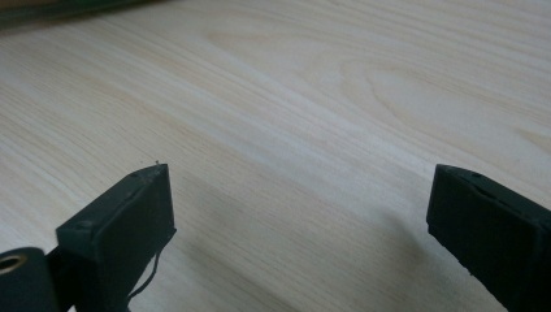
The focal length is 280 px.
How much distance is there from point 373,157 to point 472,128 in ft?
0.157

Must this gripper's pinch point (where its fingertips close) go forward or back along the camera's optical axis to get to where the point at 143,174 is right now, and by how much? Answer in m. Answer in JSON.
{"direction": "back", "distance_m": 0.038}

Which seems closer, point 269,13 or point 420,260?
point 420,260

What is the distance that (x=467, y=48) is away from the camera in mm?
146

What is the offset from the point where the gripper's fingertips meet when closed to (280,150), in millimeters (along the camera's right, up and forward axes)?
(-7, 9, 10)

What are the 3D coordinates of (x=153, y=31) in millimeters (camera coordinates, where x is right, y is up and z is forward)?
(-69, 71, 160)

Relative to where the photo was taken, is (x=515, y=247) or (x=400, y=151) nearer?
(x=515, y=247)

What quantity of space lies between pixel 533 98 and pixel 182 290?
0.566ft

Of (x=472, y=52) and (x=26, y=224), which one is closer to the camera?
(x=26, y=224)

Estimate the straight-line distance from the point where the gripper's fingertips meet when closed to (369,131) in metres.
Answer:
0.040

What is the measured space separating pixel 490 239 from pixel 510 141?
0.079 meters

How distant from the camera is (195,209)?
0.368 feet

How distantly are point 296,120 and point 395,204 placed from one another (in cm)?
5.5

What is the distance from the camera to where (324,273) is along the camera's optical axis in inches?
3.93

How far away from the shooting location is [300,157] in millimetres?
121

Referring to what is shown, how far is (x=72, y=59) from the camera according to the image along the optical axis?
15.2cm

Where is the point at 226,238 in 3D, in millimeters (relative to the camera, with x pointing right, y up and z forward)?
(-18, -31, 107)

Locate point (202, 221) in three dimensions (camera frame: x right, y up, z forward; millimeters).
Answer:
(-28, -26, 110)

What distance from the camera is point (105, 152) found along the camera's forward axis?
0.125 m

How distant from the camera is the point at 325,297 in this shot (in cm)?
9.6

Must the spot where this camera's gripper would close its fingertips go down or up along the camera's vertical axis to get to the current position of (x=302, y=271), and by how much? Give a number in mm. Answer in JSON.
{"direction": "down", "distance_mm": 34}

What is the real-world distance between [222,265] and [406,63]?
0.129 metres

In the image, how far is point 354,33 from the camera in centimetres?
15.4

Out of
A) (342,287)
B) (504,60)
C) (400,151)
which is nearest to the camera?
(342,287)

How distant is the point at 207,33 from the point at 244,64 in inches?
1.31

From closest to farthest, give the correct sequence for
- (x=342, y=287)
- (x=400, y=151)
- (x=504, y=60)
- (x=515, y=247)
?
1. (x=515, y=247)
2. (x=342, y=287)
3. (x=400, y=151)
4. (x=504, y=60)

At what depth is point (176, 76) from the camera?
14.4 cm
